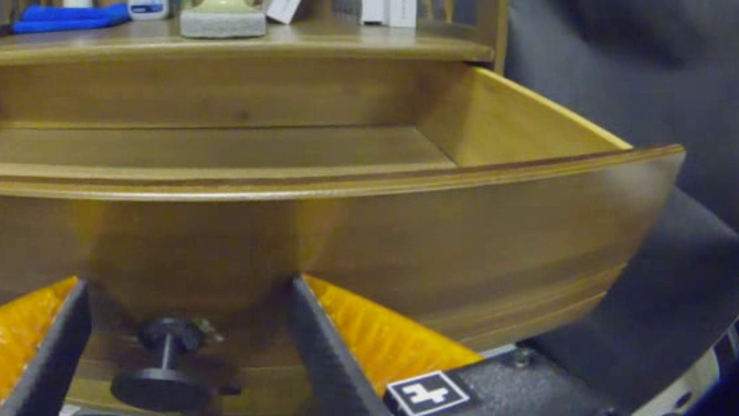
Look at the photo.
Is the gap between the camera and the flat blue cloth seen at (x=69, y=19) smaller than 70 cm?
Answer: Yes
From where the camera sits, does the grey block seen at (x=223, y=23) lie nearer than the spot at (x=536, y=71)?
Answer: Yes
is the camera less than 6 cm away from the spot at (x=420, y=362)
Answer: No
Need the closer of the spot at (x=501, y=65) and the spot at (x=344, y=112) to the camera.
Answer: The spot at (x=501, y=65)
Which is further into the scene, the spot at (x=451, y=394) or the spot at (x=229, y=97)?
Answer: The spot at (x=229, y=97)
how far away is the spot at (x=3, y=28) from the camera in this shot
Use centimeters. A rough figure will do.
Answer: 33 cm
